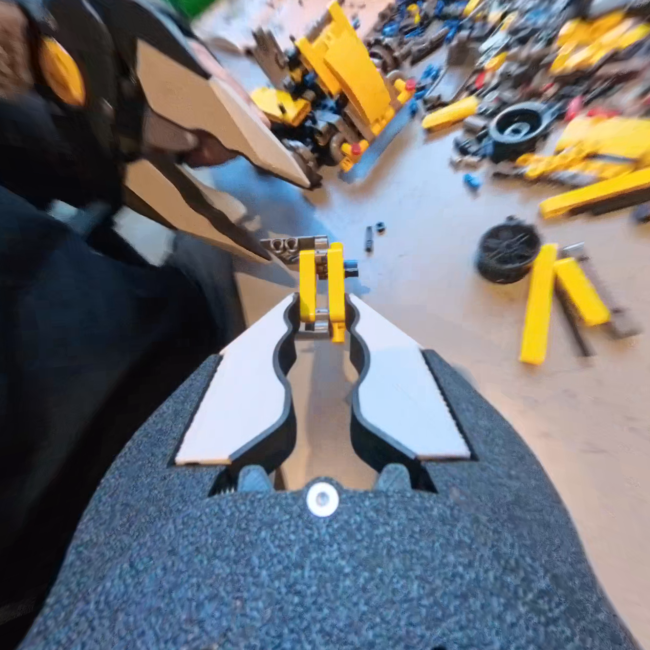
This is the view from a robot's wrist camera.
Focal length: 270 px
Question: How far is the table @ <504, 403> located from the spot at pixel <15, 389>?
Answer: 32.5 cm

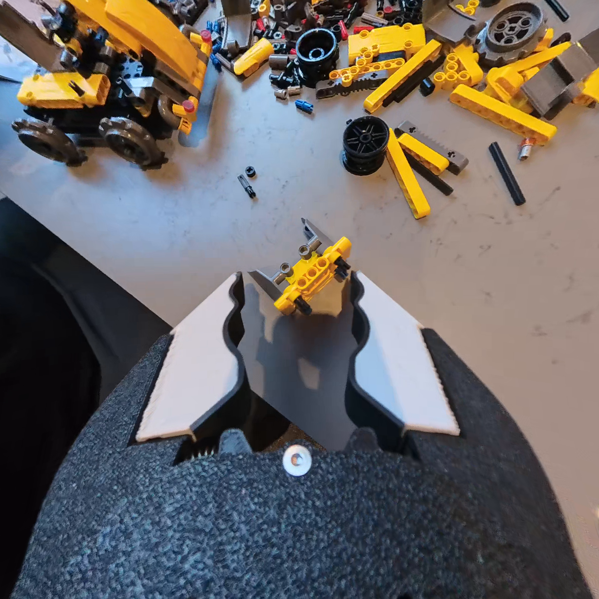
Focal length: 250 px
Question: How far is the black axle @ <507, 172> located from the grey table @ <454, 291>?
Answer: 8.6 cm

